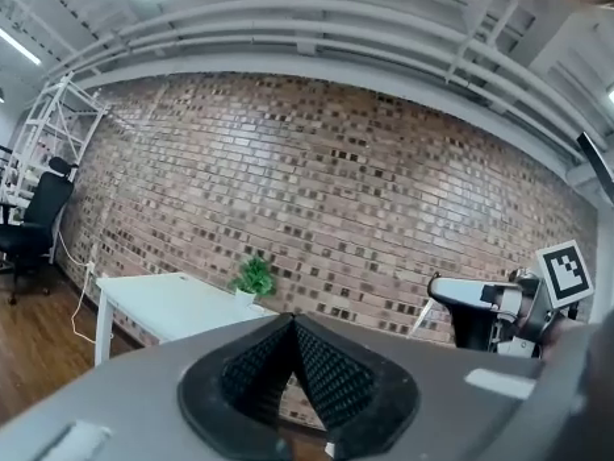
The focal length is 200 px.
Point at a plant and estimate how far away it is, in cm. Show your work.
Location: (255, 279)
Edges: (240, 271), (274, 280)
Size in pixels = sqrt((274 - 240)^2 + (280 - 271)^2) = 35 px
True size: about 18.2 cm
Distance = focal length * true size / size in pixels = 200 * 18.2 / 35 = 104.0 cm
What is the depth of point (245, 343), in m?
0.076
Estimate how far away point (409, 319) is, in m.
0.961
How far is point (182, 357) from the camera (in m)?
0.063
